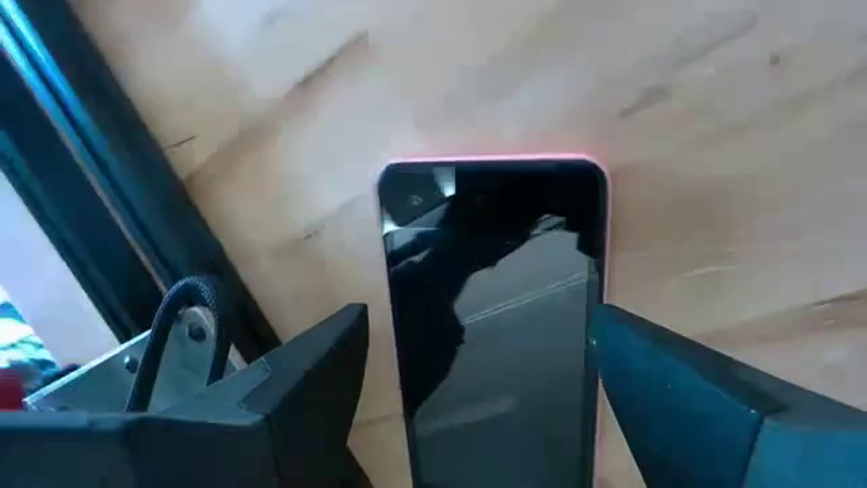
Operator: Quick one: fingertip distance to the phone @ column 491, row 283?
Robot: About 2.6 cm.
